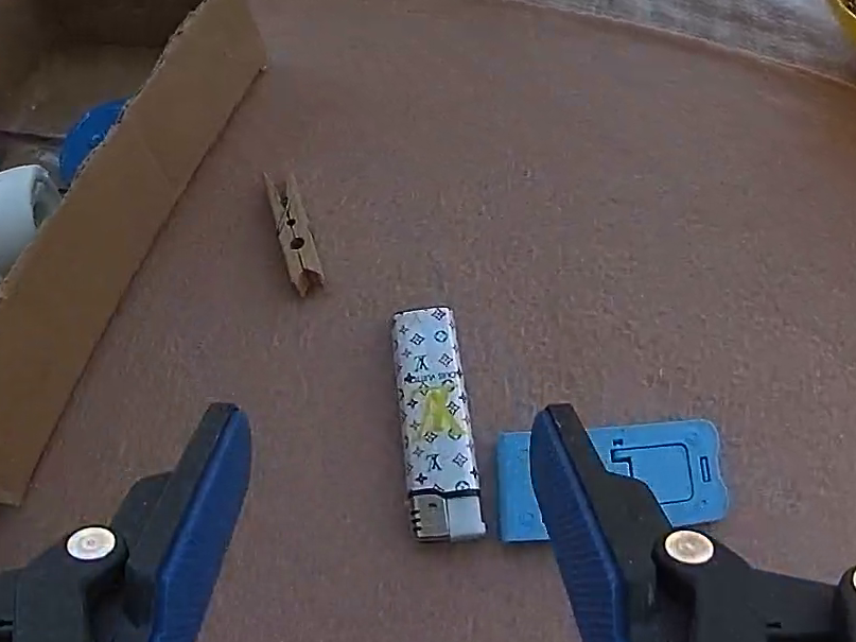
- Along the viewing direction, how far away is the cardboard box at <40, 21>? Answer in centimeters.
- around 35.0 cm
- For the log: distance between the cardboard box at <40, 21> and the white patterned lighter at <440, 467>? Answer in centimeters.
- around 34.8 cm
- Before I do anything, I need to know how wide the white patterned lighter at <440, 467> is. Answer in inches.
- around 0.9 in
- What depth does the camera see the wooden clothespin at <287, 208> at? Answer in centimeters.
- around 26.2 cm
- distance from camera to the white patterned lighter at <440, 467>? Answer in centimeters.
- around 19.9 cm
